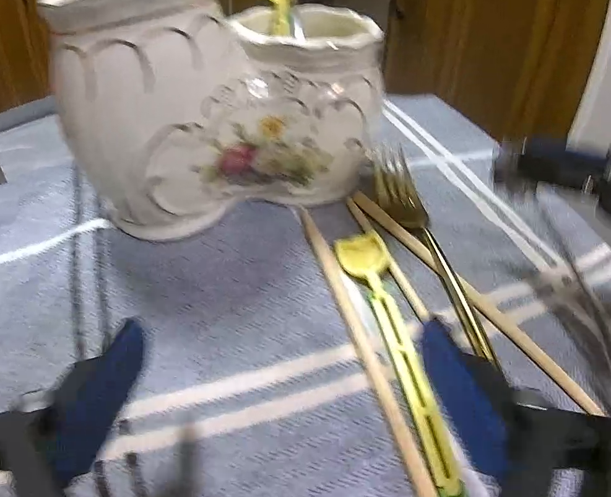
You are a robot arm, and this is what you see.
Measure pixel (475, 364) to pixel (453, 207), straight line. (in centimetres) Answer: 15.9
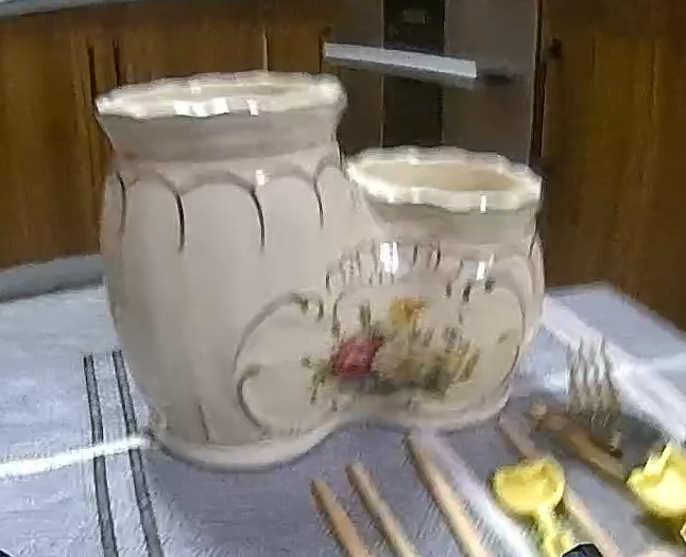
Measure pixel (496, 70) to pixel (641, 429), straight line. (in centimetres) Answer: 60.8
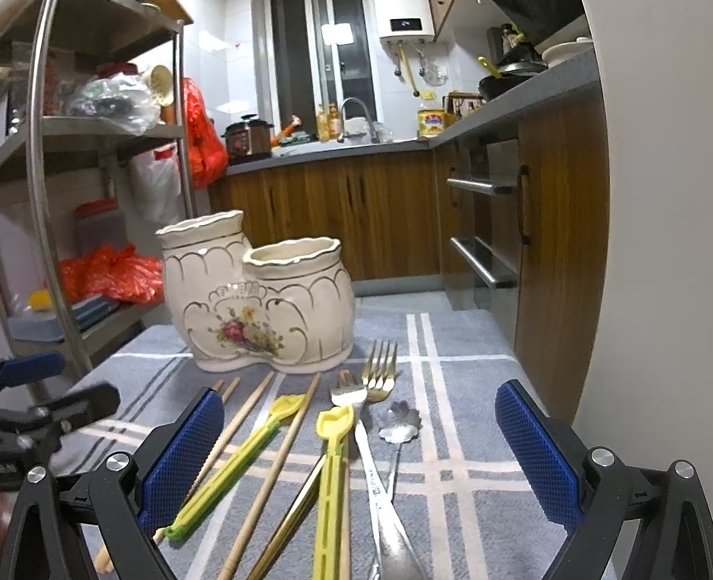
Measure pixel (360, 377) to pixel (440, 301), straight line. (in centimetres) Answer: 146.1
